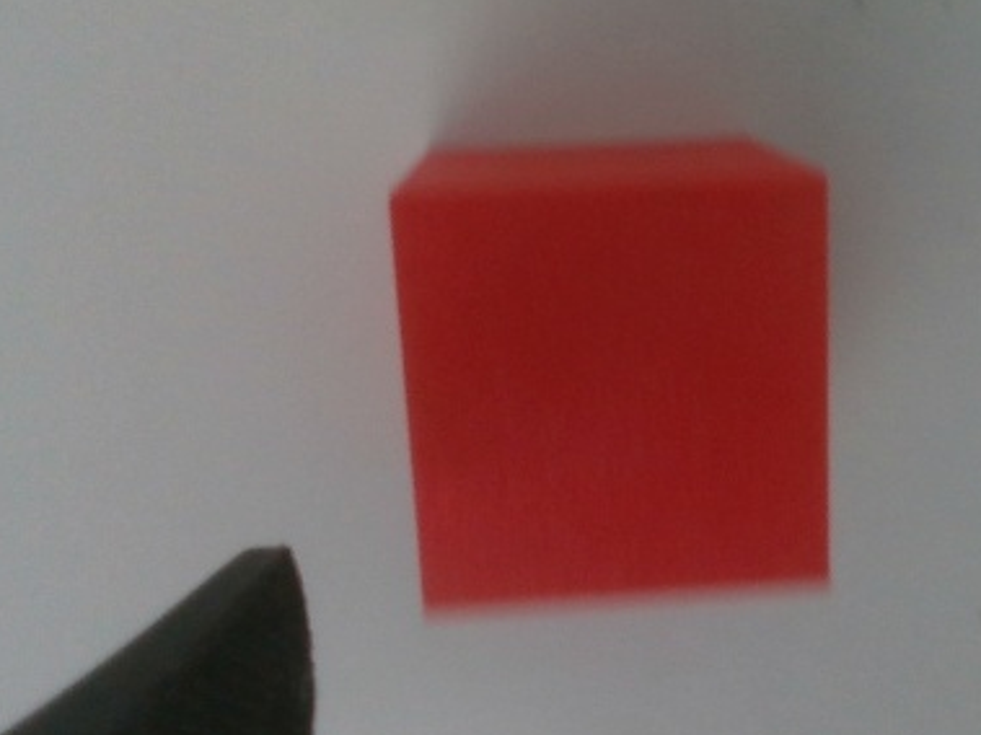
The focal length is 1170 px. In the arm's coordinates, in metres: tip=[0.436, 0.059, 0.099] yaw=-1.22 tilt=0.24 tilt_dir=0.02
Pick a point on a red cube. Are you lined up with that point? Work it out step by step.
Red cube: pixel (612, 373)
Spot straight below the gripper: (663, 544)
Error right in the image ≈ -0.005 m
Error up in the image ≈ 0.021 m
Image right, in the arm's axes = (cos(yaw), sin(yaw)) = (cos(-1.22), sin(-1.22)) = (0.344, -0.939)
Image up, in the arm's axes = (-sin(yaw), cos(yaw)) = (0.939, 0.344)
Move = error right × image right + error up × image up = -0.005 × (0.344, -0.939) + 0.021 × (0.939, 0.344) = (0.018, 0.012) m
Goal = tip + move = (0.436, 0.059) + (0.018, 0.012) = (0.454, 0.071) m
Distance to move = √(0.018² + 0.012²) = 0.022 m
Lined up (within 0.02 m)? 0.022 ≥ 0.02, so no
